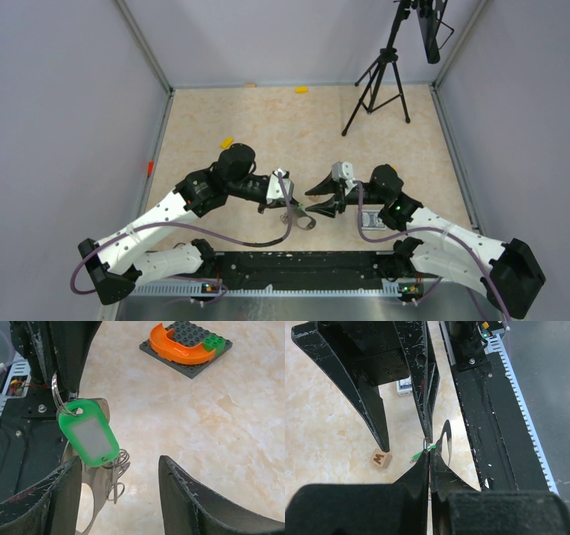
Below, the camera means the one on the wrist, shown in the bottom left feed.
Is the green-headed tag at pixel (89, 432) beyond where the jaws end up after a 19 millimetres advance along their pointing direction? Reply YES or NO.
NO

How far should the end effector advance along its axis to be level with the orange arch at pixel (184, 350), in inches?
13 inches forward.

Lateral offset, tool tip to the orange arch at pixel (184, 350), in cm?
10 centimetres to the right.

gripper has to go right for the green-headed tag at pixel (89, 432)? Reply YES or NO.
NO

